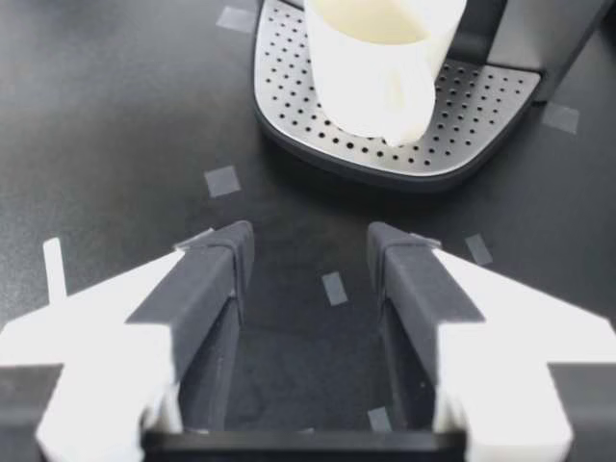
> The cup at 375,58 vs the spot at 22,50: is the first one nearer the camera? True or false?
True
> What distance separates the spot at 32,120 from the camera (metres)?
Approximately 0.410 m
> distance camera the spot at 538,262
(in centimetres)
Approximately 35.9 cm
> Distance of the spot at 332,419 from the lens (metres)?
Approximately 0.324 m
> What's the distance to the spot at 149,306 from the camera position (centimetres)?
Approximately 7.6 cm
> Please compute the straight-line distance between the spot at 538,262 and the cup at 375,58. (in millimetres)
Approximately 161 mm
